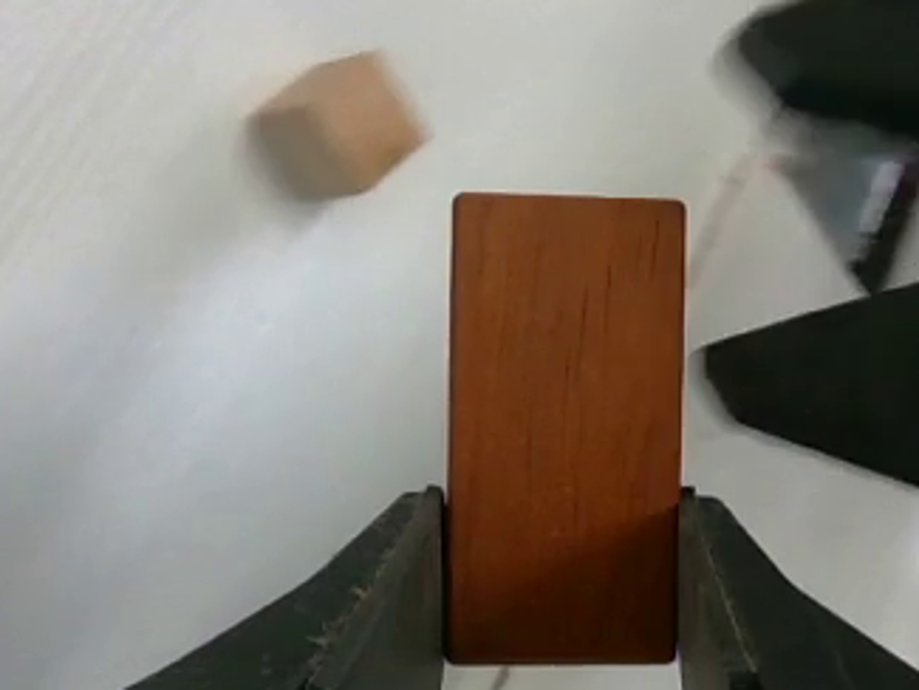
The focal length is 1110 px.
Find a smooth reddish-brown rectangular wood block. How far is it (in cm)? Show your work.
Pixel: (572, 287)
Edges: (562, 664), (569, 197)
Span in pixels = √((569 − 562)² + (664 − 197)²) = 467 px
True span ≈ 5.9 cm
Depth = focal length × true span ÷ span in pixels = 1110 × 5.9 ÷ 467 = 14.0 cm
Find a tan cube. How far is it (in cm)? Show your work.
Pixel: (337, 125)
Edges: (280, 168), (400, 88)
Span in pixels = √((400 − 280)² + (168 − 88)²) = 144 px
True span ≈ 4.2 cm
Depth = focal length × true span ÷ span in pixels = 1110 × 4.2 ÷ 144 = 32.4 cm
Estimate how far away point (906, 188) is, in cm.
56.5
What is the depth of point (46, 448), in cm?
27.9
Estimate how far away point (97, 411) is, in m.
0.287
